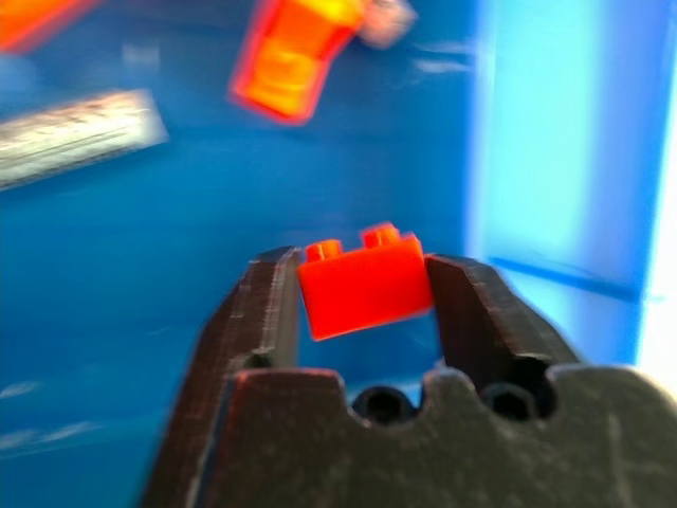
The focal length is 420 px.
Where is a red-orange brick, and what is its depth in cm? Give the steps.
Position in the image: (365, 289)
Edges: (302, 294), (424, 264)
Size in the image = √((424 - 302)² + (294 - 264)²) = 126 px
True size ≈ 3.3 cm
Distance from the camera = focal length × true size / size in the image = 420 × 3.3 / 126 = 11.0 cm
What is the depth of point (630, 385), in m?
0.06
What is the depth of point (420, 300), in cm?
10.8
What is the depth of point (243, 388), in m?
0.06
